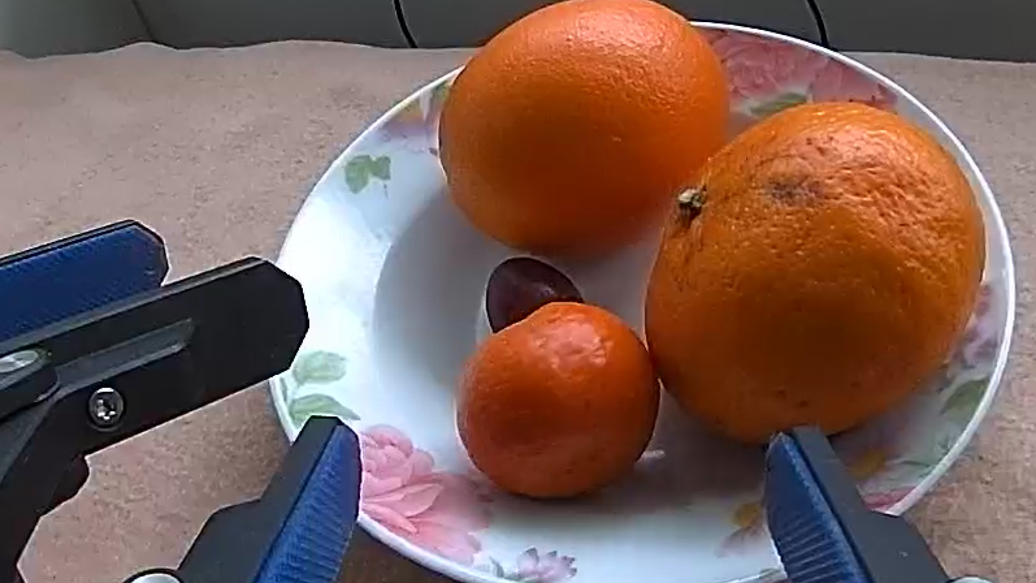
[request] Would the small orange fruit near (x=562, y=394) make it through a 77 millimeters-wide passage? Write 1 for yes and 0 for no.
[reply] 1
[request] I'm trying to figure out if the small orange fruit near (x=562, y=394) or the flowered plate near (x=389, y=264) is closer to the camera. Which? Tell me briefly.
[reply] the small orange fruit
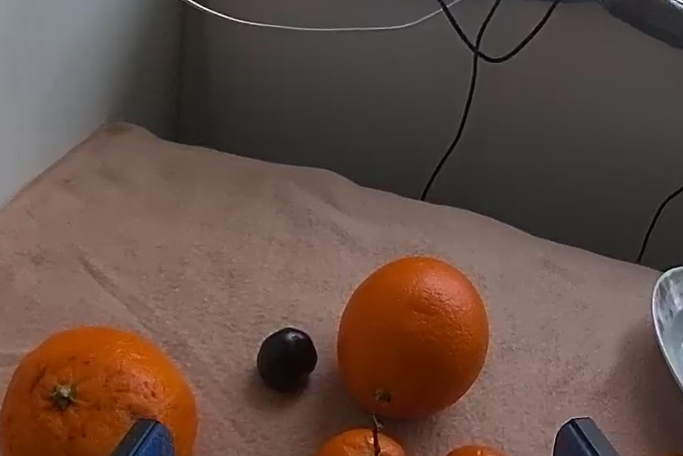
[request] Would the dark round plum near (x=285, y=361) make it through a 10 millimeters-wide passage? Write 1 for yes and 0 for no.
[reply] 0
